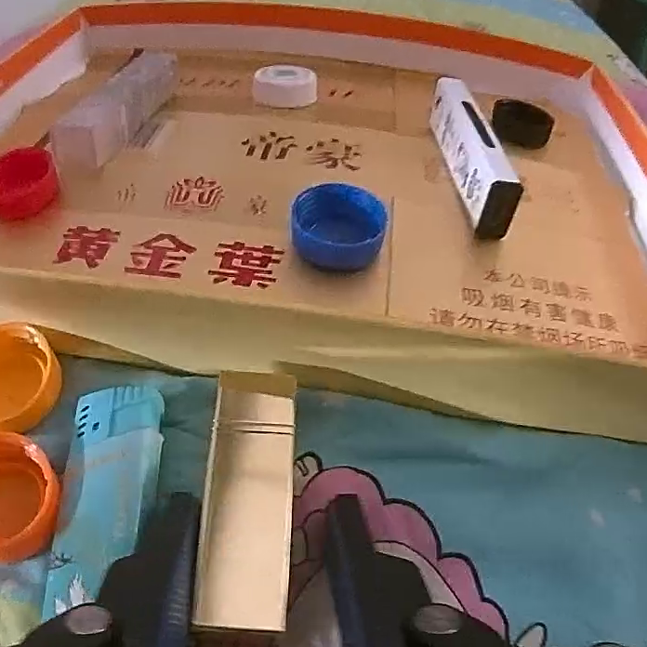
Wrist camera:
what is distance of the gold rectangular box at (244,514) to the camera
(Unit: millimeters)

113 mm

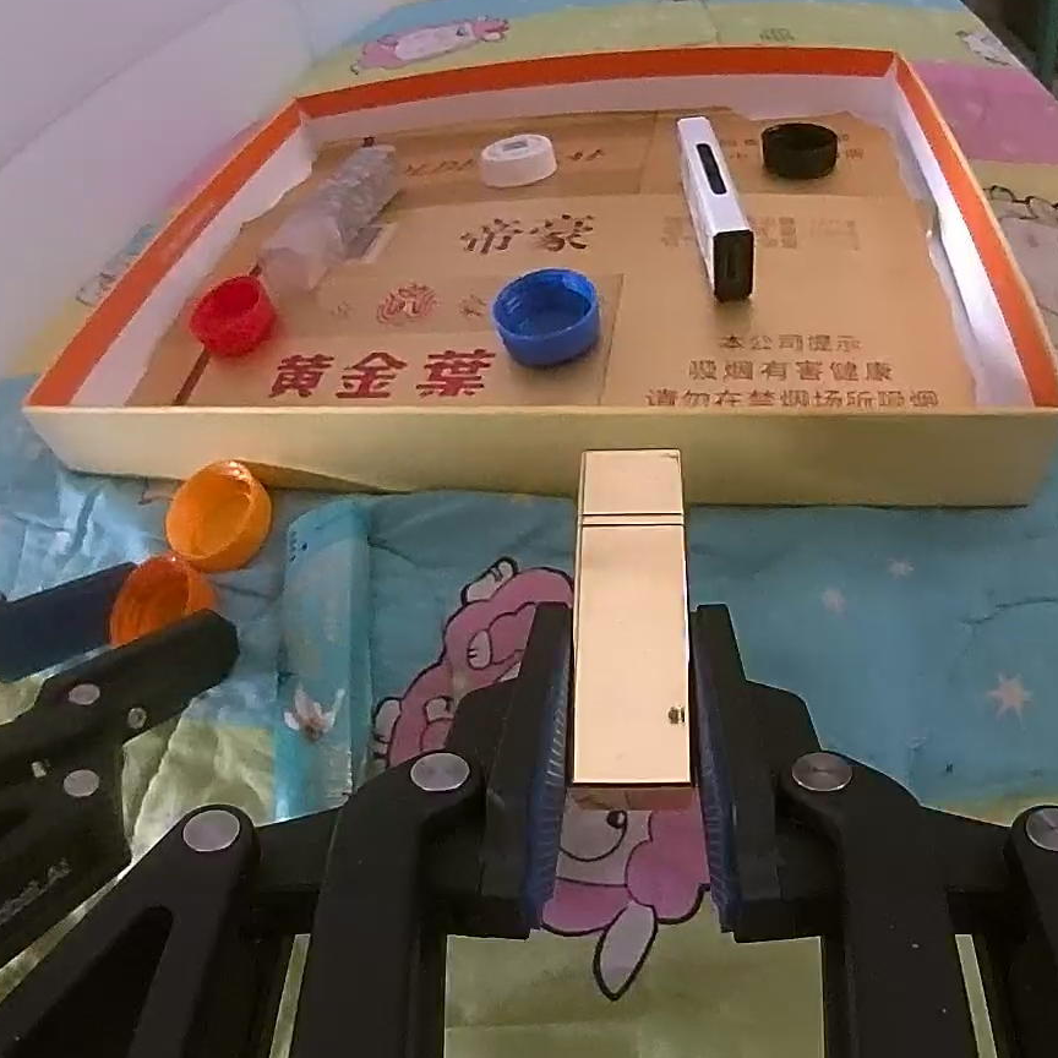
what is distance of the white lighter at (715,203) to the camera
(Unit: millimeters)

219 mm

